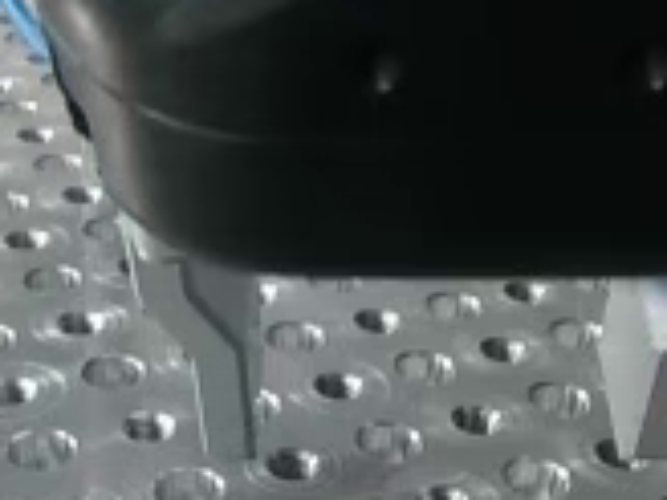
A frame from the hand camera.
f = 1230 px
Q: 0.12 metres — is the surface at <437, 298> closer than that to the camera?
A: no
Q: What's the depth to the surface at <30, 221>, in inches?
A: The surface at <30, 221> sits about 8.3 inches away.
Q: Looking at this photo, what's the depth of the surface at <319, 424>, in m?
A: Approximately 0.164 metres.
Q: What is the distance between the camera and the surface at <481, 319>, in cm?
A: The surface at <481, 319> sits about 19.4 centimetres away.
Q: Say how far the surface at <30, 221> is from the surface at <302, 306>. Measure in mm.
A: Straight line: 51 millimetres.
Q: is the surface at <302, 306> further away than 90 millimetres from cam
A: yes
